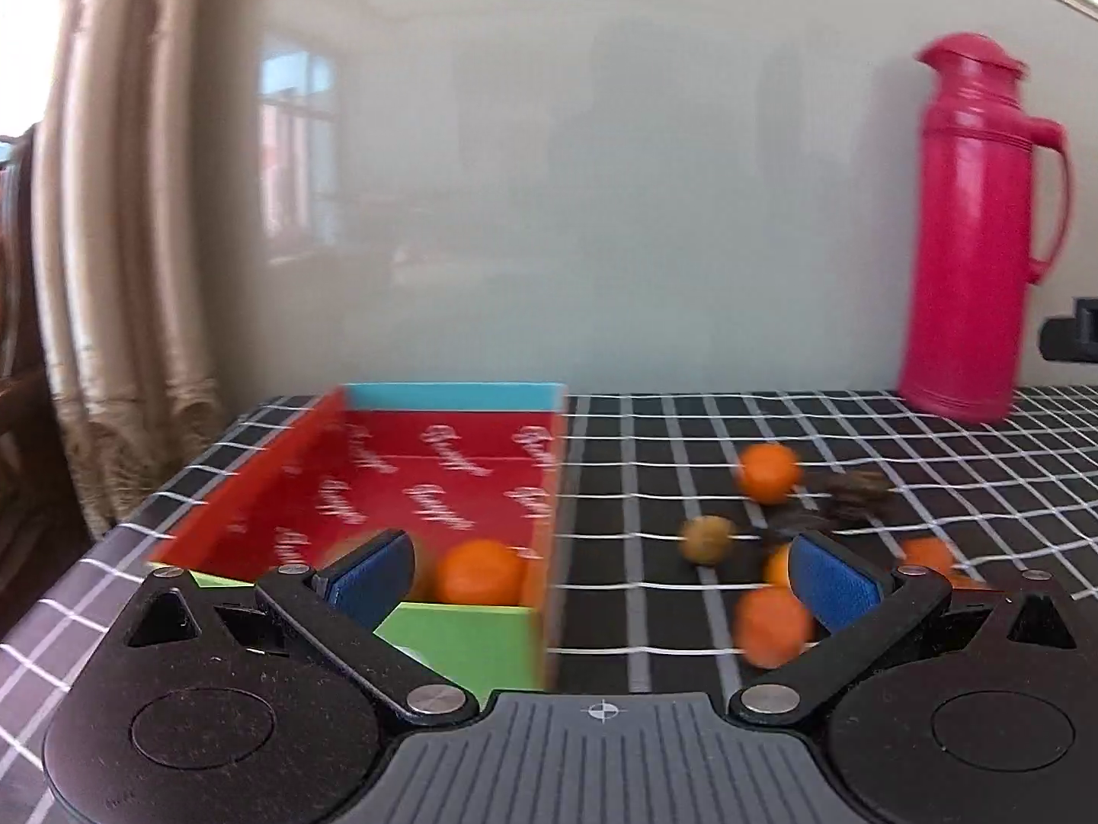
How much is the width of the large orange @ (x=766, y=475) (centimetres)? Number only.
4.1
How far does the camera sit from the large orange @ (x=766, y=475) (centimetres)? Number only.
34.0
